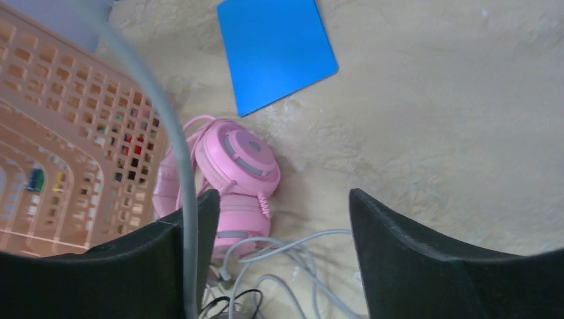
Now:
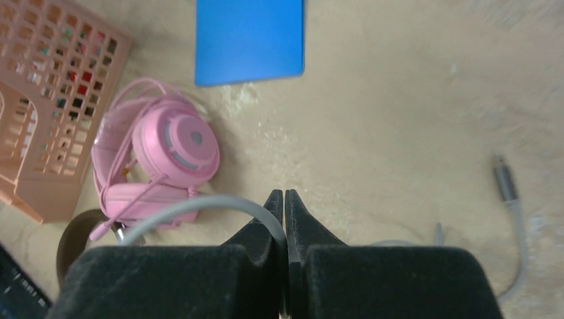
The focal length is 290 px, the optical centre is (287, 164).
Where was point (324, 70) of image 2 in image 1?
[358, 60]
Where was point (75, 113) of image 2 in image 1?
[133, 173]
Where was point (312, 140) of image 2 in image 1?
[367, 122]
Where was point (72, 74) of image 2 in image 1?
[128, 137]
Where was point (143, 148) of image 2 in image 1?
[208, 159]
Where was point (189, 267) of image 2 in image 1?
on the gripper
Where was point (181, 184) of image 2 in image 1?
[251, 191]
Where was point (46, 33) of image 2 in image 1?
[107, 103]
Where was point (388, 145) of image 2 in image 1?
[449, 99]
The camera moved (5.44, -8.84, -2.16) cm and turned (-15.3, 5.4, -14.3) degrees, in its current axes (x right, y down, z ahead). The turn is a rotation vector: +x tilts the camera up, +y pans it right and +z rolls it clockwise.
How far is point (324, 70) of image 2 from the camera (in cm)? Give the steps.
In image 1: (358, 60)
Lens distortion: small
Without the rotation = (358, 60) rotated by (15.3, -5.4, 14.3) degrees = (374, -13)
Shift in y = -13 - 70 = -83 px
Pixels from centre = -13 - 164 = -177 px
Depth = (focal length * move down - pixels from centre * move ahead) / shift = (290 * (-8.84) - (-177) * (-2.16)) / (-83) = (-2563.6 - 382.32) / (-83) = -2945.92 / (-83) = 35.5 cm
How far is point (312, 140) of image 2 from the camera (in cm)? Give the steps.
In image 1: (367, 122)
Lens distortion: small
Without the rotation = (367, 122) rotated by (15.3, -5.4, 14.3) degrees = (361, 60)
Shift in y = 60 - 140 = -80 px
Pixels from centre = 60 - 164 = -104 px
Depth = (focal length * move down - pixels from centre * move ahead) / shift = (290 * (-8.84) - (-104) * (-2.16)) / (-80) = (-2563.6 - 224.64) / (-80) = -2788.24 / (-80) = 34.9 cm
